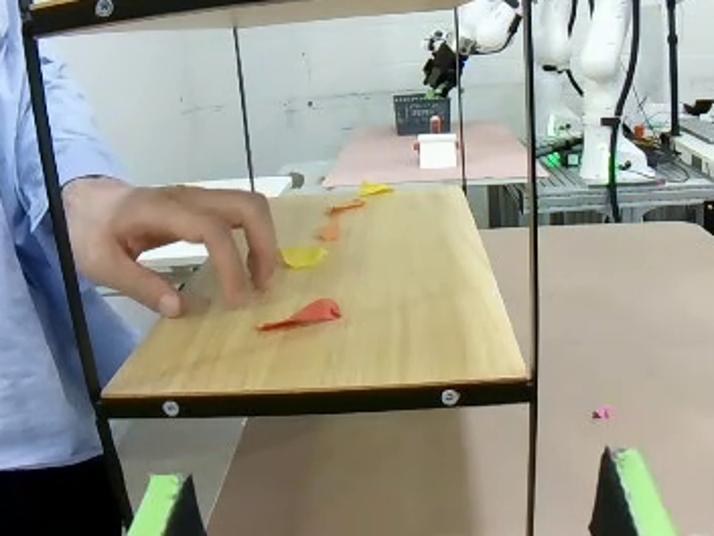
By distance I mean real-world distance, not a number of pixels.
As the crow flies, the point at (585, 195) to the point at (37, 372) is 1.78 m.
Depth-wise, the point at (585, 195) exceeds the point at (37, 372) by 1.51 m.
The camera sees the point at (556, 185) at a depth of 2.12 m.
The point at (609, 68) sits 1.86 m from the camera.
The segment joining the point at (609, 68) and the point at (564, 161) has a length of 0.51 m.
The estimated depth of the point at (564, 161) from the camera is 2.34 m.
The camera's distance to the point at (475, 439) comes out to 0.57 m.
